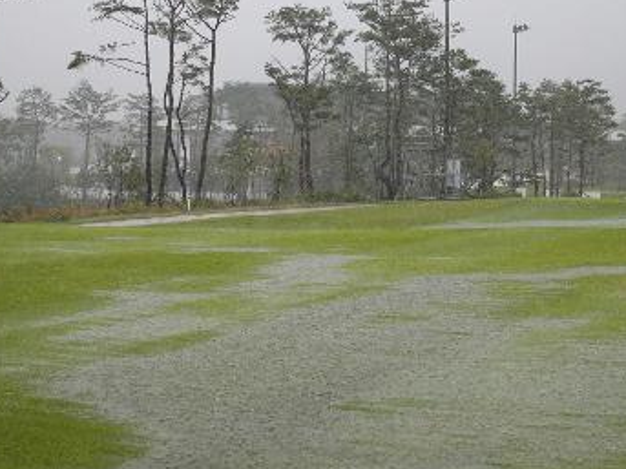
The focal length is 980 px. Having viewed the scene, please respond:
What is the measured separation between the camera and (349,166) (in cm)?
7119

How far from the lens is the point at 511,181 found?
3022 inches

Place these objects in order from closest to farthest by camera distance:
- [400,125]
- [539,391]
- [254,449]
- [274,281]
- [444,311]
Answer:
[254,449], [539,391], [444,311], [274,281], [400,125]

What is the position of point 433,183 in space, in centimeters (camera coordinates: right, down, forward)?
(917, -388, 7515)

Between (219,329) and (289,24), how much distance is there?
5246 centimetres

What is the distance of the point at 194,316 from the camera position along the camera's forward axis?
11981 millimetres

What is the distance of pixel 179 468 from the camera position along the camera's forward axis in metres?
6.50

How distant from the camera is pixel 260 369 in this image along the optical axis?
366 inches

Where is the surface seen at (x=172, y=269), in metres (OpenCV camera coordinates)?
(-2.31, 0.57, 16.08)

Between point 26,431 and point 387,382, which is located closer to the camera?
point 26,431

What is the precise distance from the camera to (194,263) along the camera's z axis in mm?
16682

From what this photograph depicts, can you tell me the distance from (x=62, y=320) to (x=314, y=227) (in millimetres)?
19695

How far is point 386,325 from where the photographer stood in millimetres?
11500

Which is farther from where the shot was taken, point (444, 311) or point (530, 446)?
point (444, 311)

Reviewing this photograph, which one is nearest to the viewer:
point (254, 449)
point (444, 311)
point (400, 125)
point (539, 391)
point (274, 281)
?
point (254, 449)

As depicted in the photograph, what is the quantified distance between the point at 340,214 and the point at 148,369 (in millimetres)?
25409

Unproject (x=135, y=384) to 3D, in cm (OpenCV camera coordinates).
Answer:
(-158, 133, 870)

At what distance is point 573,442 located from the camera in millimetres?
6981

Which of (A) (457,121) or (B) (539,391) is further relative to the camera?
(A) (457,121)

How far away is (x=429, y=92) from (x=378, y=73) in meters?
4.11

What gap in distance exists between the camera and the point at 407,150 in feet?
259

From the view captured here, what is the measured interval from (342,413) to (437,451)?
3.96 ft

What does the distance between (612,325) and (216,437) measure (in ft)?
19.3
